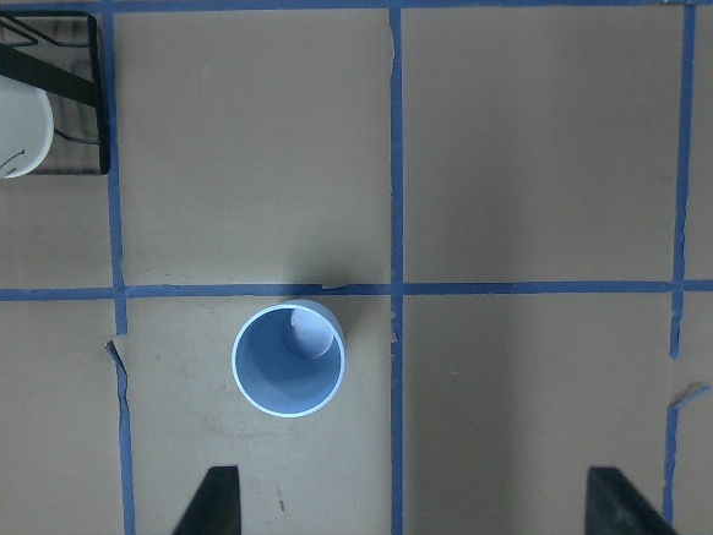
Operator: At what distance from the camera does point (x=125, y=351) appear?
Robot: around 50.2 centimetres
